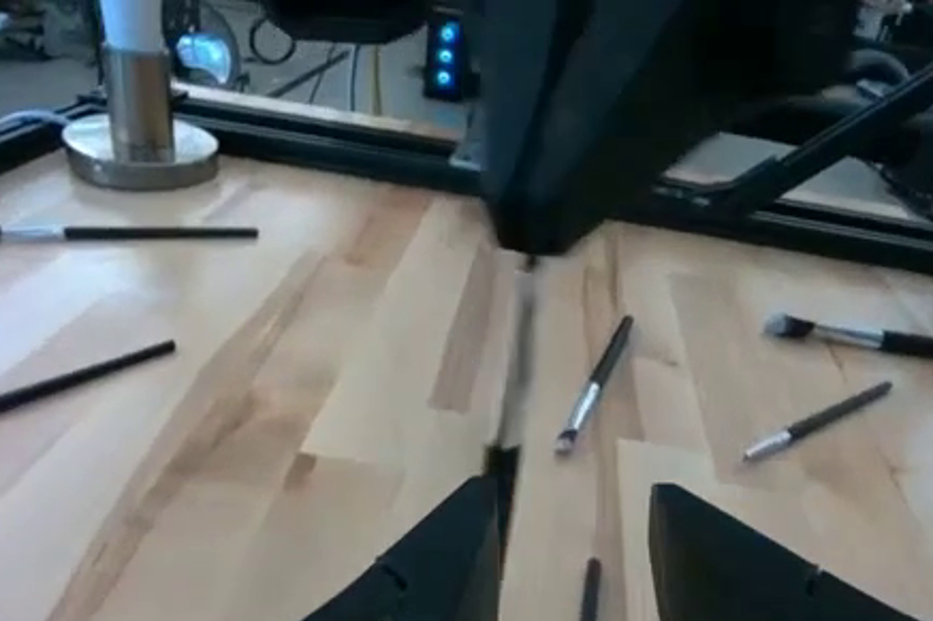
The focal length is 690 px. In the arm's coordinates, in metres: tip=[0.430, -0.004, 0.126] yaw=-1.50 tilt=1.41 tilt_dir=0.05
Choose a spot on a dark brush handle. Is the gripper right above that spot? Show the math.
Dark brush handle: pixel (910, 344)
Spot straight below the gripper: below the picture
Gap right in the picture: about 0.246 m
Gap up in the picture: about 0.301 m
Picture right, in the arm's axes = (cos(yaw), sin(yaw)) = (cos(-1.50), sin(-1.50)) = (0.071, -0.997)
Picture up, in the arm's axes = (-sin(yaw), cos(yaw)) = (0.997, 0.071)
Move = gap right * picture right + gap up * picture up = 0.246 * (0.071, -0.997) + 0.301 * (0.997, 0.071) = (0.318, -0.224) m
New position = tip + move = (0.430, -0.004) + (0.318, -0.224) = (0.748, -0.228) m
Distance to move = sqrt(0.318^2 + (-0.224)^2) = 0.389 m
Lined up (within 0.02 m)? 0.389 >= 0.02, so no
